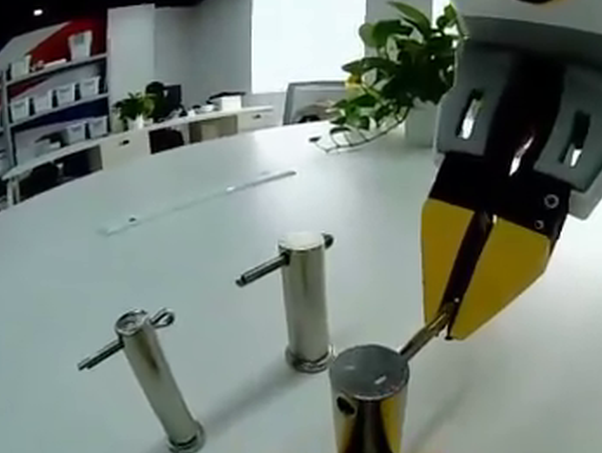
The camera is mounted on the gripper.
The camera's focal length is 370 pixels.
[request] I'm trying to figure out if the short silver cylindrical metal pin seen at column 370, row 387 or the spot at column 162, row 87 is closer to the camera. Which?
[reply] short silver cylindrical metal pin seen at column 370, row 387
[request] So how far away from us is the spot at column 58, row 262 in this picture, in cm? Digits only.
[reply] 33.3
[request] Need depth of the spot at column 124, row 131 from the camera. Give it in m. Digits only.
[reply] 3.114
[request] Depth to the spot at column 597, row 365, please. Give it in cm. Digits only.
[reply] 14.5
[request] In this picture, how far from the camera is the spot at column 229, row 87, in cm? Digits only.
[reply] 464.7
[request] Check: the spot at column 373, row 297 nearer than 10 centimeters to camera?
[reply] No
